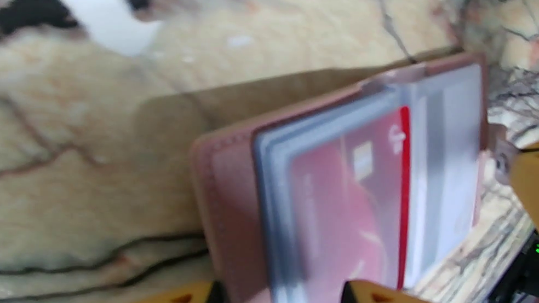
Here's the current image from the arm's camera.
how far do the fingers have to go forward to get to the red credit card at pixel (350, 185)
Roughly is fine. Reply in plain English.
Something like 1 inch.

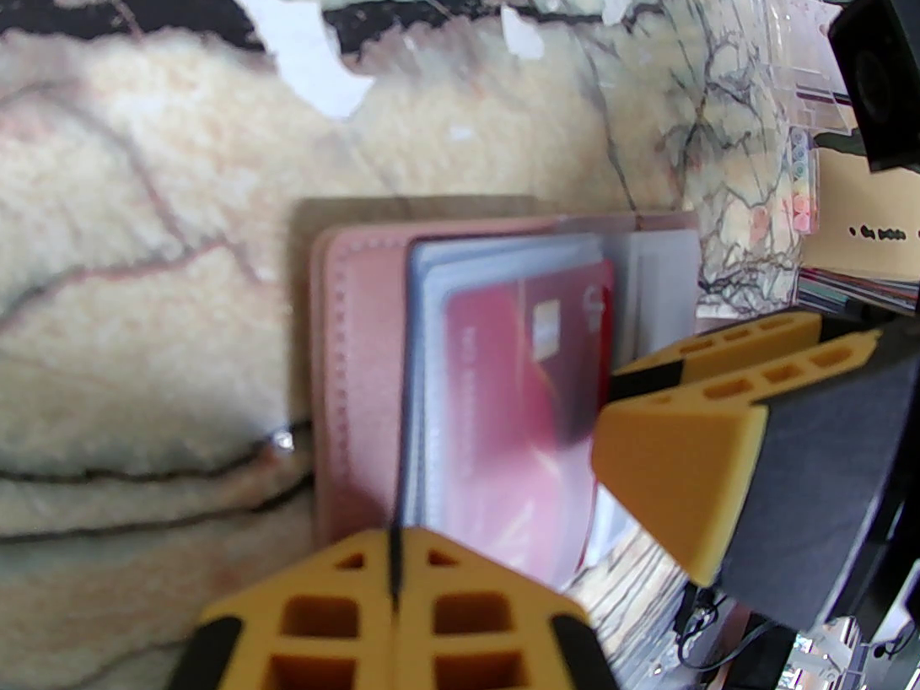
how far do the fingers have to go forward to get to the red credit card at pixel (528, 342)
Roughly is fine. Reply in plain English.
Something like 1 inch.

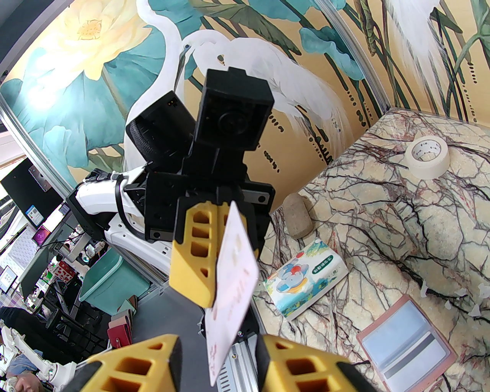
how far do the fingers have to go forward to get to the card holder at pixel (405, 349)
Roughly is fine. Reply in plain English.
Something like 2 inches.

